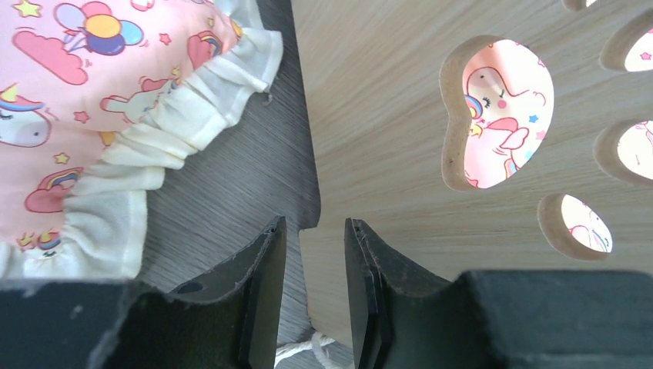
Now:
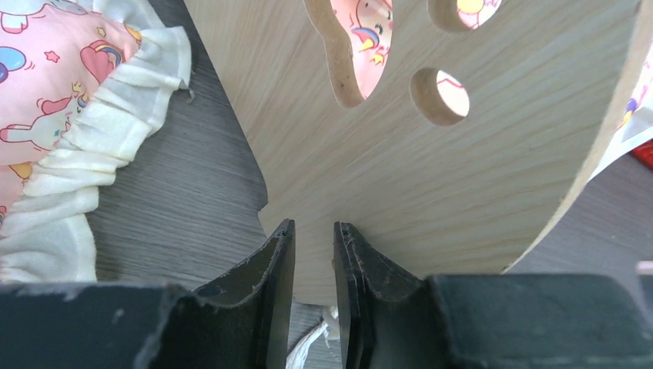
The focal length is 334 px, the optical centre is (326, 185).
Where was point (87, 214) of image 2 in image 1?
[148, 191]
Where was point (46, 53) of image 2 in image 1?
[161, 34]
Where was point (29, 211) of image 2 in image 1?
[101, 177]
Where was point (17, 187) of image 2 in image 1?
[98, 152]
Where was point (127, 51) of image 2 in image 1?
[226, 44]
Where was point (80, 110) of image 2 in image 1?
[170, 91]
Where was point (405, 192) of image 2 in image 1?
hidden
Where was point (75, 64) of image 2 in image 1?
[181, 49]
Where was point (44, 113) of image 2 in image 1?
[142, 90]
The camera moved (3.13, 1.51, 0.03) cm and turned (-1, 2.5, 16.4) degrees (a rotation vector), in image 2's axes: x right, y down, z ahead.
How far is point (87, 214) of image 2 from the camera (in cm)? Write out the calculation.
In image 1: (148, 191)
Lens distortion: small
Corrected for the turn = (148, 191) rotated by (1, -2.5, -16.4) degrees = (138, 239)
Shift in x = 138 - 87 = 51 px
Pixels from centre = 138 - 326 = -188 px
Depth = (focal length * move right - pixels from centre * move ahead) / shift = (334 * 3.13 - (-188) * 0.03) / 51 = (1045.42 - (-5.64)) / 51 = 1051.06 / 51 = 20.6 cm
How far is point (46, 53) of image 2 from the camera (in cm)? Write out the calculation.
In image 1: (161, 34)
Lens distortion: small
Corrected for the turn = (161, 34) rotated by (1, -2.5, -16.4) degrees = (103, 80)
Shift in x = 103 - 46 = 57 px
Pixels from centre = 103 - 326 = -223 px
Depth = (focal length * move right - pixels from centre * move ahead) / shift = (334 * 3.13 - (-223) * 0.03) / 57 = (1045.42 - (-6.69)) / 57 = 1052.11 / 57 = 18.5 cm
